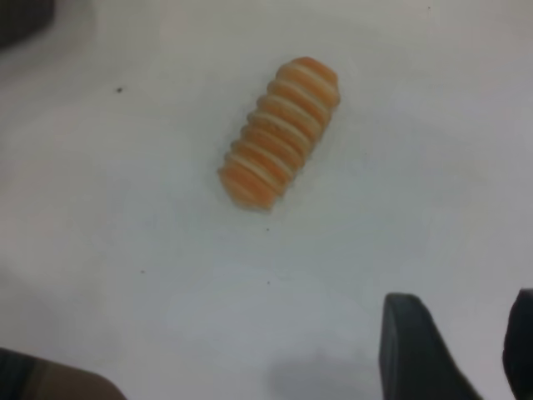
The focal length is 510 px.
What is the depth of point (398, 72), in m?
0.484
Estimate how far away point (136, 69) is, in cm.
47.7
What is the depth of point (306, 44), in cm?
49.0
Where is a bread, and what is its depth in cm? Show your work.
Position in the image: (280, 133)
Endpoints: (236, 202), (324, 64)
Apparent size = √((324 - 236)² + (202 - 64)²) = 164 px
Actual size ≈ 14.4 cm
Depth = focal length · actual size / apparent size = 510 · 14.4 / 164 = 44.8 cm
